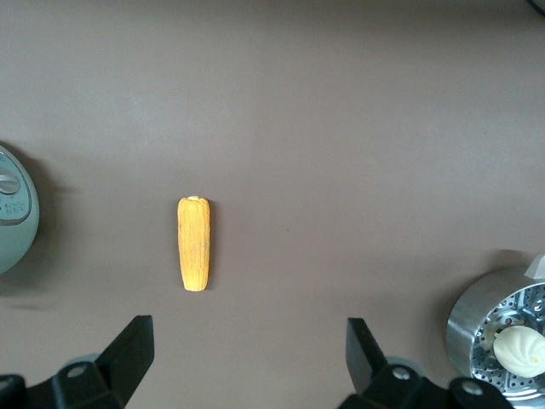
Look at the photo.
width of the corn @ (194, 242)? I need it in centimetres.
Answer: around 5.0 centimetres
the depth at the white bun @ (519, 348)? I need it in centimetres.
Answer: around 51.5 centimetres
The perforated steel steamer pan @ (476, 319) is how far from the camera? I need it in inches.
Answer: around 19.9 inches
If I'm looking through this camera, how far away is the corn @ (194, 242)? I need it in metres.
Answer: around 0.525 metres
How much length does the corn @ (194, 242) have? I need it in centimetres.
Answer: around 15.6 centimetres
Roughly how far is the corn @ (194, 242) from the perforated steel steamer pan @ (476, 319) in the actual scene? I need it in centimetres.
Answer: around 45.6 centimetres
